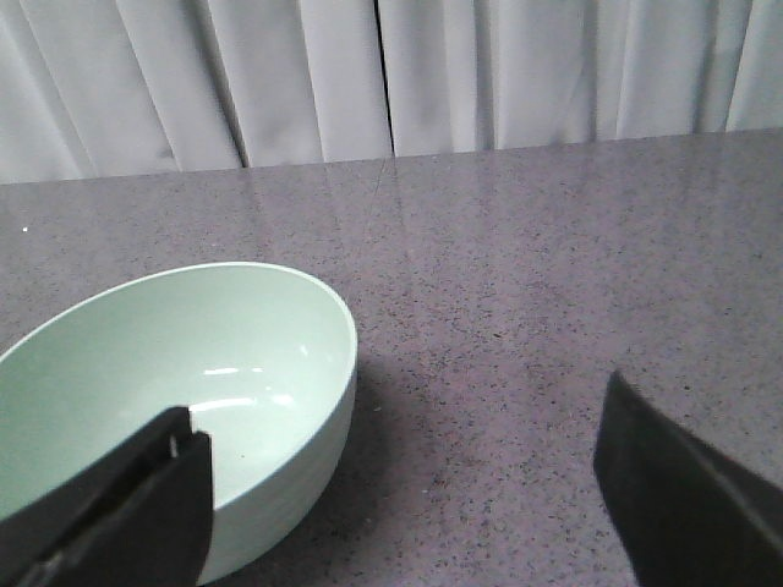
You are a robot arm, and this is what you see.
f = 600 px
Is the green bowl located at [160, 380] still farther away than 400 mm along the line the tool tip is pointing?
nope
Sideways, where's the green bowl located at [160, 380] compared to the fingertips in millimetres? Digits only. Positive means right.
-151
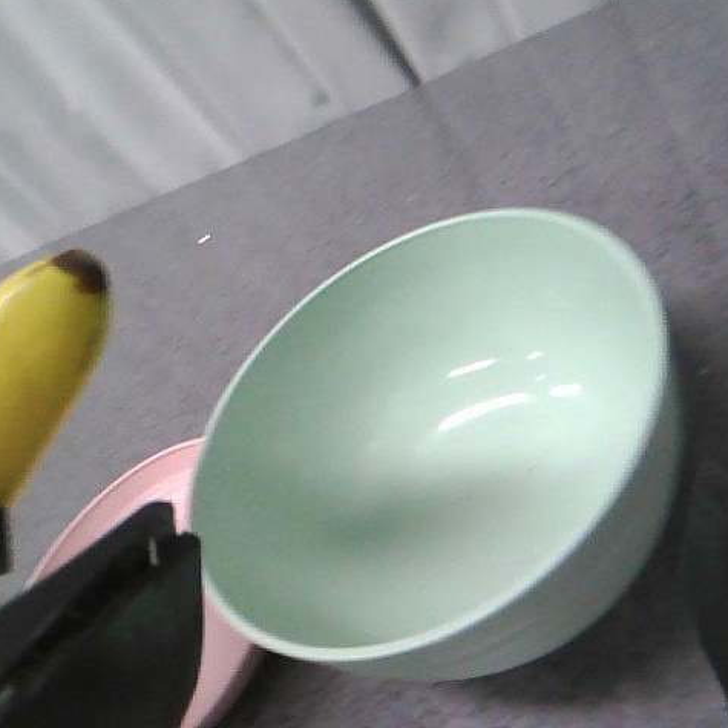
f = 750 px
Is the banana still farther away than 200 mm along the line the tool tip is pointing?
nope
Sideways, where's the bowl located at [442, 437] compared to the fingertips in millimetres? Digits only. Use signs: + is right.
5
